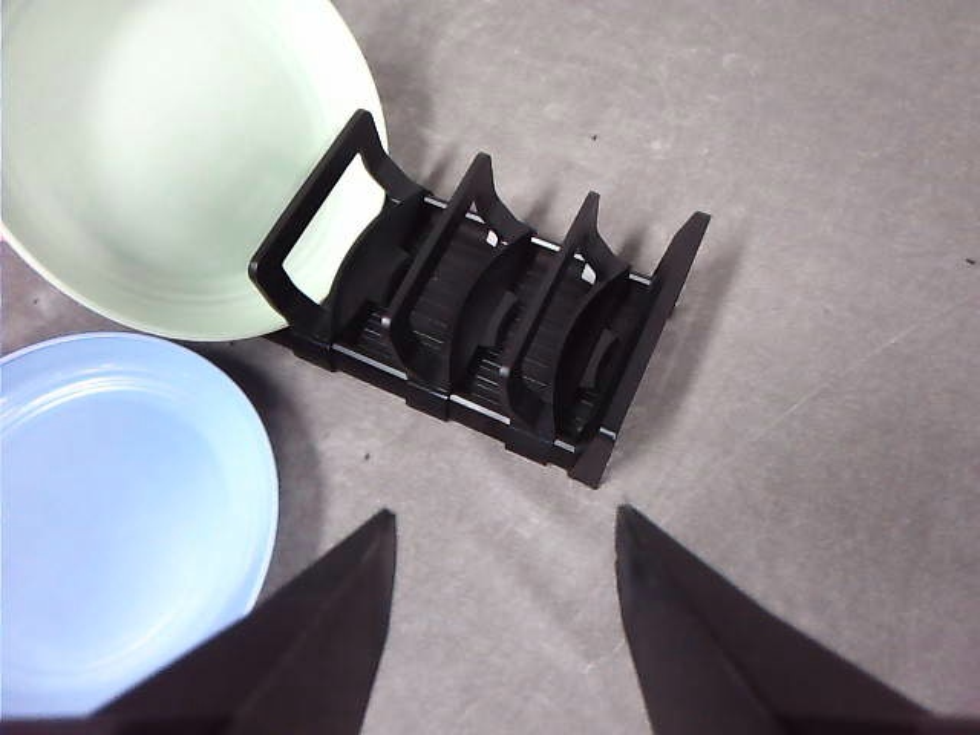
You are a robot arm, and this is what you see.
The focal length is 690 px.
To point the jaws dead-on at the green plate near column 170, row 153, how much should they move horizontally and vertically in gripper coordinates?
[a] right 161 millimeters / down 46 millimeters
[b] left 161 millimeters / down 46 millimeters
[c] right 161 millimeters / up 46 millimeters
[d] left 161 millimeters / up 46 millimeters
[d]
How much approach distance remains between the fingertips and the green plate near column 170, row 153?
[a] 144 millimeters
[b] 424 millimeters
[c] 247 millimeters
[c]
